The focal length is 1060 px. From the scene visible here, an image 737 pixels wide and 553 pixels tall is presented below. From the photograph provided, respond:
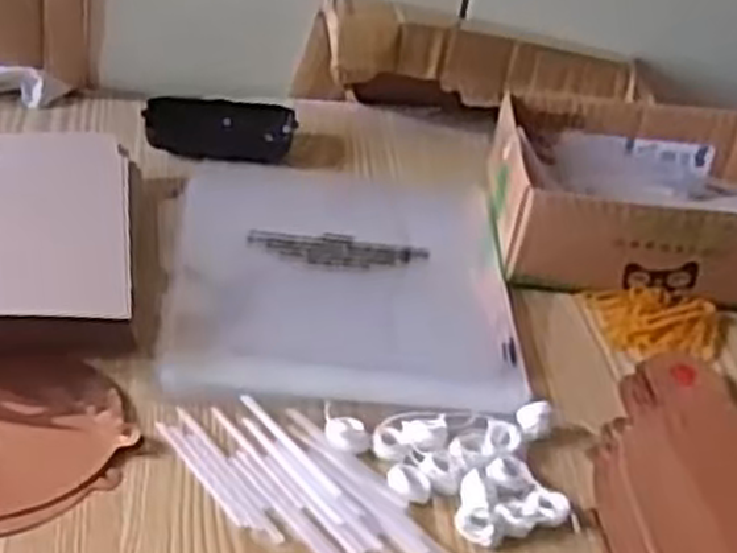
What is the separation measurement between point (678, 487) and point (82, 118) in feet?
1.59

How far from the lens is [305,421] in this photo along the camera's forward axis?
0.59m

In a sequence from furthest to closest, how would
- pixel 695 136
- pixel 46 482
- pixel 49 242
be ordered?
pixel 695 136, pixel 49 242, pixel 46 482

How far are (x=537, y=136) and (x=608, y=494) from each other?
0.29 metres

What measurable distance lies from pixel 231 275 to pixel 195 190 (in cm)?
9.4

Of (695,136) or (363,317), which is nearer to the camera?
(363,317)

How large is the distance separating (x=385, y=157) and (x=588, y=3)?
24.4cm

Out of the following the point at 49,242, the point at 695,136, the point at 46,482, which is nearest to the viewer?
the point at 46,482

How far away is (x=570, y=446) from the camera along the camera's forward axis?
2.003 ft

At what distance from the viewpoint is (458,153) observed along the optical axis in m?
0.82

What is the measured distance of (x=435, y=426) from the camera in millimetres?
592

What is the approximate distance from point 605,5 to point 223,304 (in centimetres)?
46.4

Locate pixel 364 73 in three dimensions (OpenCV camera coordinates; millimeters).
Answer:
(-9, -153, 820)

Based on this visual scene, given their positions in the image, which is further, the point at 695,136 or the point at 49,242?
the point at 695,136

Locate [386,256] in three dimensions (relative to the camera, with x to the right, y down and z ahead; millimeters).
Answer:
(7, -13, 710)

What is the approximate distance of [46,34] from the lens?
2.658ft

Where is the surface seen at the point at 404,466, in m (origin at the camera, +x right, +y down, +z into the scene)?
(0.014, 0.098, 0.573)

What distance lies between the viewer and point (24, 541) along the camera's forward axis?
499 millimetres

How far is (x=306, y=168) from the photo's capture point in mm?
784

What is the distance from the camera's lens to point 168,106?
0.78m

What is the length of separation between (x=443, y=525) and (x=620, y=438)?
0.389 ft

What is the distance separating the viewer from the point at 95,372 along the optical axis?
59.5 cm
